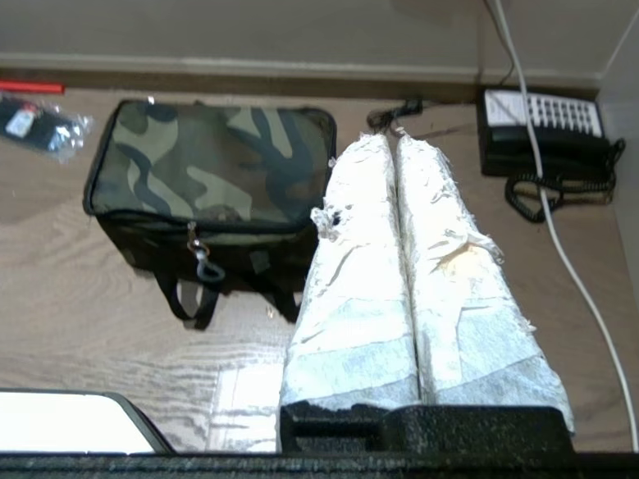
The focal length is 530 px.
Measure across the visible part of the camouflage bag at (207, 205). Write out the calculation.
True size ≈ 31.8 cm
Edges: (202, 328), (212, 106)
Size in pixels = √((212 - 202)² + (328 - 106)²) = 222 px
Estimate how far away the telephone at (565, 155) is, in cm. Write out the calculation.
True size ≈ 22.3 cm
Edges: (480, 155), (620, 155)
Size in pixels = 620 - 480 = 140 px
Depth = focal length × true size / size in pixels = 530 × 22.3 / 140 = 84.4 cm
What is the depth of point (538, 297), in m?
0.781
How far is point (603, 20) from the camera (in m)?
0.821
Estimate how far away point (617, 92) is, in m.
0.862
